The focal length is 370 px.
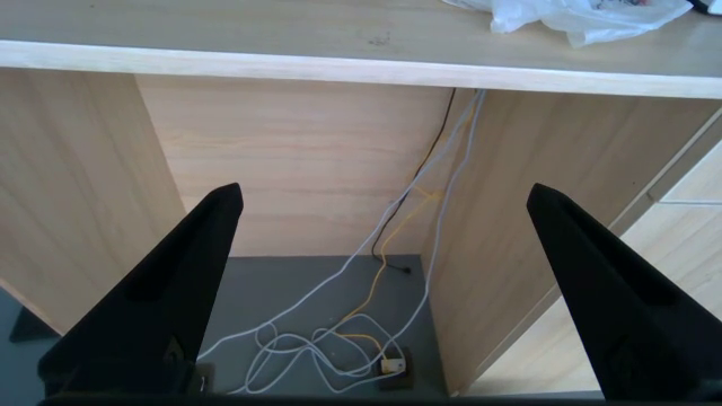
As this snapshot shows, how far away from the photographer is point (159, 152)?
0.890 metres

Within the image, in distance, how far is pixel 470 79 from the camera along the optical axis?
270 millimetres

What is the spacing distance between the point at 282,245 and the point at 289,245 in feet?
0.070

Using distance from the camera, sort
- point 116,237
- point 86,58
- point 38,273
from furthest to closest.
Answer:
1. point 116,237
2. point 38,273
3. point 86,58

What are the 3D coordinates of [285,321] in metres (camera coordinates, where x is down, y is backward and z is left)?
(0.332, -1.122, 0.227)

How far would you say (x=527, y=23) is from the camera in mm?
328

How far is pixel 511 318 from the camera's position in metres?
0.726

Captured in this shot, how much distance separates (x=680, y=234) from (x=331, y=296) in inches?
35.45

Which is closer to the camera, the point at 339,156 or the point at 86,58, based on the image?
the point at 86,58

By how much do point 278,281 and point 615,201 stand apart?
957mm

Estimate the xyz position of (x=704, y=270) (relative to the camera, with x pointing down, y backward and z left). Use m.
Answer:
(0.085, -0.536, -0.477)

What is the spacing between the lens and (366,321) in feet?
3.746

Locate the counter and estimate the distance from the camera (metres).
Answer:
(282, 56), 0.248 metres

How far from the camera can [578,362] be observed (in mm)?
824

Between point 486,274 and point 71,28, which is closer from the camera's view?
point 71,28

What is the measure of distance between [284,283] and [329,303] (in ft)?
0.518

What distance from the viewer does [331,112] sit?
2.846ft

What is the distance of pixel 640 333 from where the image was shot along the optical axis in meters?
0.080
